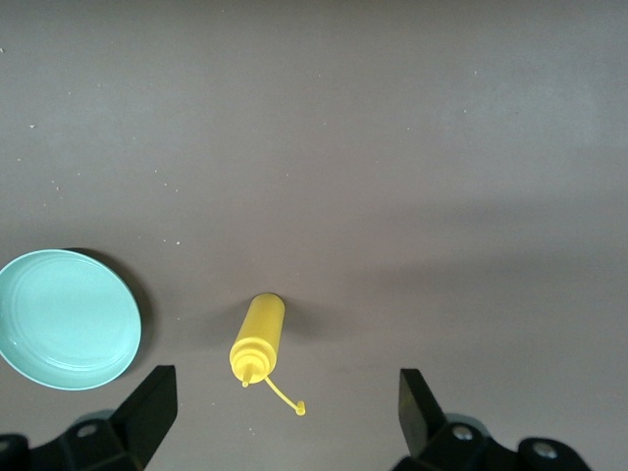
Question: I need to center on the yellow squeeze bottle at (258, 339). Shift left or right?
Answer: I'd say left.

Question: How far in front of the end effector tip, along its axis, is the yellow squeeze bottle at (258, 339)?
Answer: Something like 0.215 metres.

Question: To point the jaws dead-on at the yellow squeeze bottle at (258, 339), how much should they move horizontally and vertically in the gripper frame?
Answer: The gripper should go 0.046 metres to the left and 0.069 metres down.

